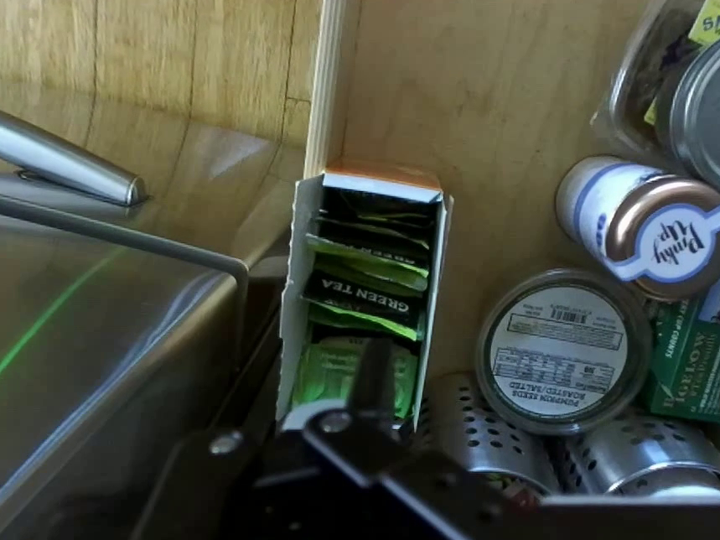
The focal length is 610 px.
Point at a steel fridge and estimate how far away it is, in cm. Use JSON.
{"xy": [68, 368], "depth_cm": 23.7}
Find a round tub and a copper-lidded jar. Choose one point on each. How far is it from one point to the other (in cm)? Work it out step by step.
Round tub: pixel (561, 351), depth ≈ 41.9 cm
Copper-lidded jar: pixel (678, 242), depth ≈ 32.1 cm
Difference across the image ≈ 7.8 cm
Depth difference = 41.9 - 32.1 = 9.8 cm
Total distance = √(difference across the image² + depth difference²) = √(7.8² + 9.8²) = 12.5 cm
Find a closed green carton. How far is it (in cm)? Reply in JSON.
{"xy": [703, 351], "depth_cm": 40.3}
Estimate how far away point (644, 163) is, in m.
0.39
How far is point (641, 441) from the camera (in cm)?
39.9
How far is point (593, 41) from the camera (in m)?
0.42
